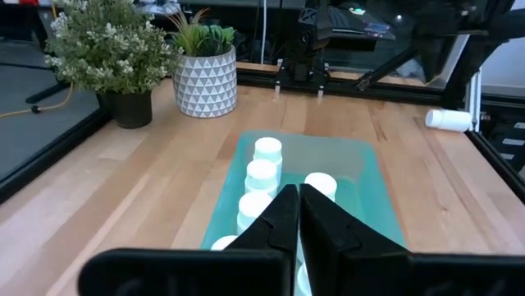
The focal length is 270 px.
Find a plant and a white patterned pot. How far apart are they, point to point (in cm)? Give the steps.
Plant: pixel (113, 57), depth ≈ 39.0 cm
White patterned pot: pixel (205, 77), depth ≈ 50.1 cm
Offset in the image plane ≈ 11.2 cm
Depth offset = 50.1 - 39.0 = 11.1 cm
Straight-line distance = sqrt(offset in the image plane^2 + depth offset^2) = sqrt(11.2^2 + 11.1^2) = 15.8 cm
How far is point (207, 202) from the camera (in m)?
0.368
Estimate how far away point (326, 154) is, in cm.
39.7
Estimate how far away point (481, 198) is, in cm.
39.7
